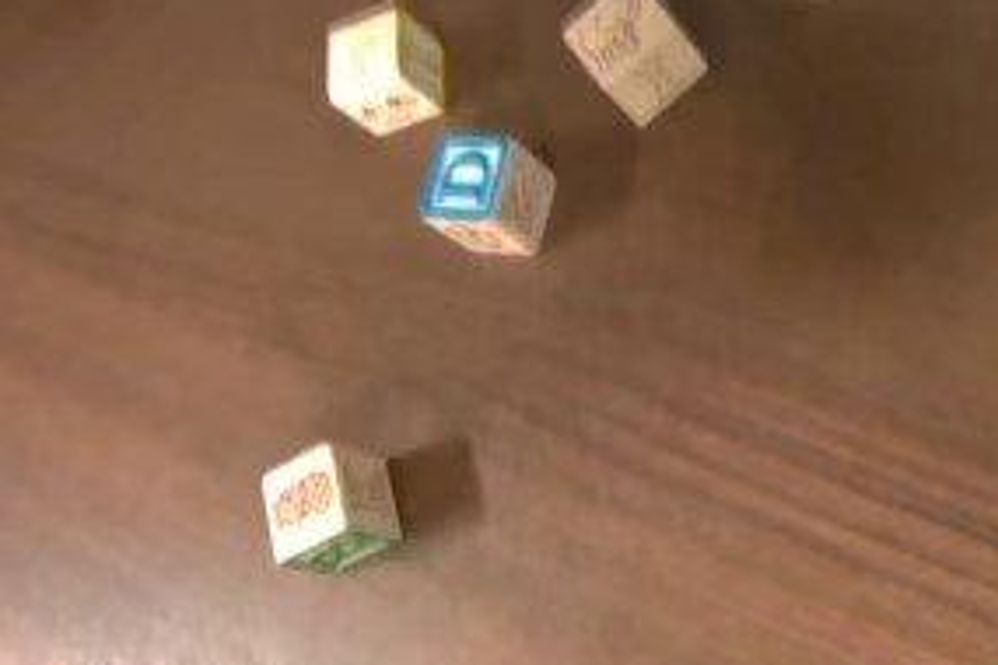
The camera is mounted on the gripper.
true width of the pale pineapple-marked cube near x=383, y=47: 4 cm.
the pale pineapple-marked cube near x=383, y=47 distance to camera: 41 cm.
